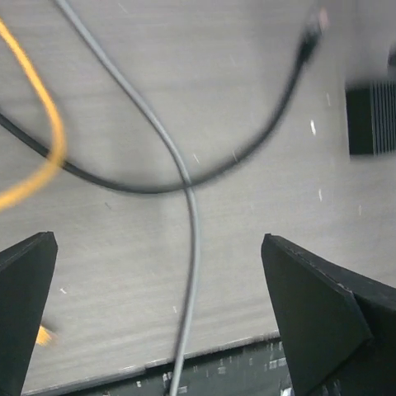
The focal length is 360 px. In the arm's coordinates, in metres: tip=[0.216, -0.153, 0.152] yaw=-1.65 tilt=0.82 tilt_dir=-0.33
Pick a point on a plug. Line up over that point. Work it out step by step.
Plug: pixel (309, 37)
Going straight down, the gripper lands at: (114, 206)
Error right in the image ~ 0.172 m
Error up in the image ~ 0.146 m
Image right, in the arm's axes = (cos(yaw), sin(yaw)) = (cos(-1.65), sin(-1.65)) = (-0.079, -0.997)
Image up, in the arm's axes = (-sin(yaw), cos(yaw)) = (0.997, -0.079)
Move = error right * image right + error up * image up = 0.172 * (-0.079, -0.997) + 0.146 * (0.997, -0.079) = (0.132, -0.183) m
Goal = tip + move = (0.216, -0.153) + (0.132, -0.183) = (0.348, -0.336) m
Distance to move = sqrt(0.132**2 + (-0.183)**2) = 0.226 m
Lined up before the move (within 0.02 m)? 0.226 >= 0.02, so no
